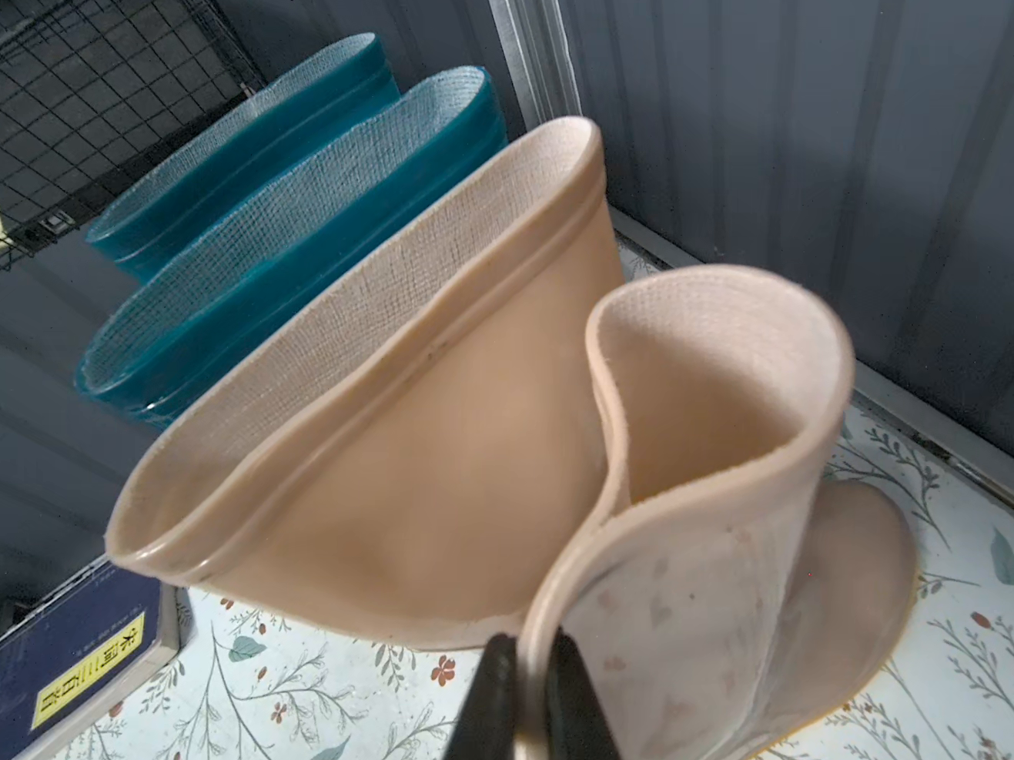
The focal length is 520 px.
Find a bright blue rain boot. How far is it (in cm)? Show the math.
Position in the image: (336, 88)
Endpoints: (107, 255), (384, 54)
Apparent size = sqrt((384 - 107)^2 + (255 - 54)^2) = 342 px
Physical size ≈ 15.8 cm
Distance = focal length * physical size / apparent size = 520 * 15.8 / 342 = 24.0 cm
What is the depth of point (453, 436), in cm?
15.9
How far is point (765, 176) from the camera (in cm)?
37.8
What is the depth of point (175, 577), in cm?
12.7
